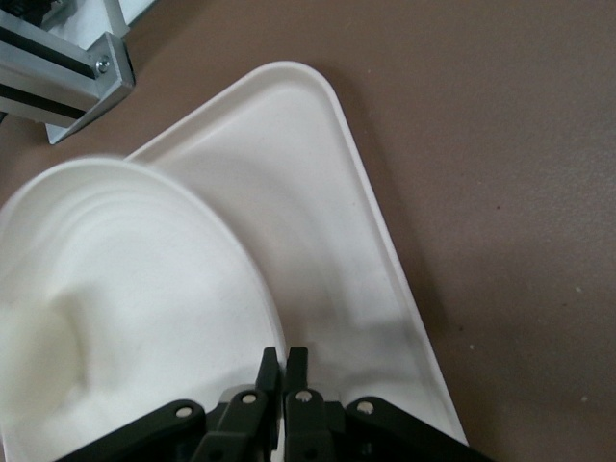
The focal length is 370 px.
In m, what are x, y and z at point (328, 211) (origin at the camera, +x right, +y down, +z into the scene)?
(0.008, -0.010, 0.171)

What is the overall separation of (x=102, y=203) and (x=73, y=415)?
4.96 inches

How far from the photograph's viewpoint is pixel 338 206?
0.169 meters

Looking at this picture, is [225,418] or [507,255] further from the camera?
[507,255]

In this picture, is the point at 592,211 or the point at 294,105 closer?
the point at 592,211

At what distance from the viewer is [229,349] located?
18.3 cm

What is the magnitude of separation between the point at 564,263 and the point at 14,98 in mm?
275

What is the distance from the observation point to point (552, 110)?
13.7 centimetres

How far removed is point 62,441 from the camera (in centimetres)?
21.0

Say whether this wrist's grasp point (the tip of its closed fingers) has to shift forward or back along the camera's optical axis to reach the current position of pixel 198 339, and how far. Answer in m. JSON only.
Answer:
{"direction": "forward", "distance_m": 0.026}

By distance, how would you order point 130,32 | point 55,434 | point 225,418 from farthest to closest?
point 130,32
point 55,434
point 225,418

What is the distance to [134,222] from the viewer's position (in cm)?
19.5

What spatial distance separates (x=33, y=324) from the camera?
197 millimetres

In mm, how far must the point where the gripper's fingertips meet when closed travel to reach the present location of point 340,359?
24

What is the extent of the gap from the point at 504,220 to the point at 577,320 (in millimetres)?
43

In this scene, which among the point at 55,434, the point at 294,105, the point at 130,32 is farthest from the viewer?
the point at 130,32

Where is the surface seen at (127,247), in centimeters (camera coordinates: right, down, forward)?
(-9.9, 0.8, 20.1)

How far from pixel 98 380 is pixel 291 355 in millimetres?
136

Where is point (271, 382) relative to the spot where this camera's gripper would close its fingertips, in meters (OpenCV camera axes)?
(-0.003, -0.007, -0.033)

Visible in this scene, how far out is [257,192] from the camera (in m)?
0.187

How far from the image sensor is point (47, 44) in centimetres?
20.6

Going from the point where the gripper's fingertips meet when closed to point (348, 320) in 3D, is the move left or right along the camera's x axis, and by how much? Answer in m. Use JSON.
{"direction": "right", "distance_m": 0.028}

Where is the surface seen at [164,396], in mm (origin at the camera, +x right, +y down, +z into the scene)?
(-78, 87, 198)

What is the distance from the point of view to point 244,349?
0.179 m

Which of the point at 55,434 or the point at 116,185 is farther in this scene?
the point at 55,434

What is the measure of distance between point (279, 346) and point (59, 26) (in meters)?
0.285

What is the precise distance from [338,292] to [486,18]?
12.8cm
